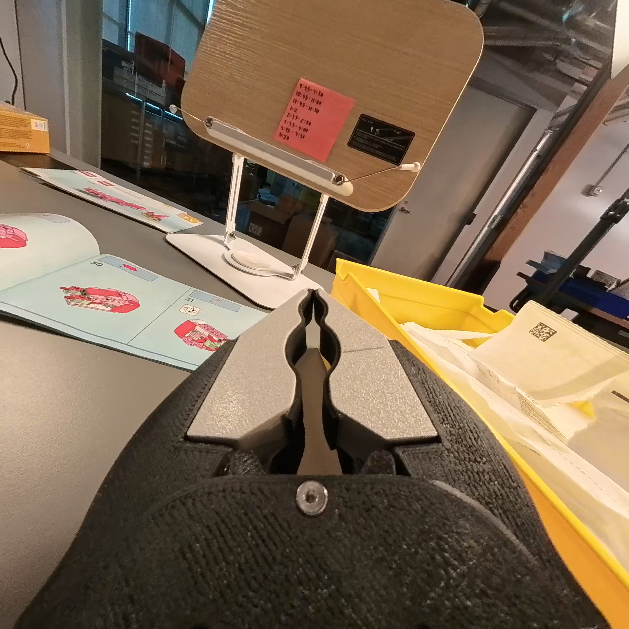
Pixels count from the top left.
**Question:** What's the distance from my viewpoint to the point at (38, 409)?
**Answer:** 14 cm

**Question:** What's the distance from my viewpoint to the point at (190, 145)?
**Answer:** 381 cm

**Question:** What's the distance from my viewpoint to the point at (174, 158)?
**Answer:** 369 cm

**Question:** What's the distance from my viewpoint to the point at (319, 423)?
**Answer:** 21 cm

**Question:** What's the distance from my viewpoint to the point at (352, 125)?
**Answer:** 32 cm

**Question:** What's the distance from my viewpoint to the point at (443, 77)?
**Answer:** 30 cm

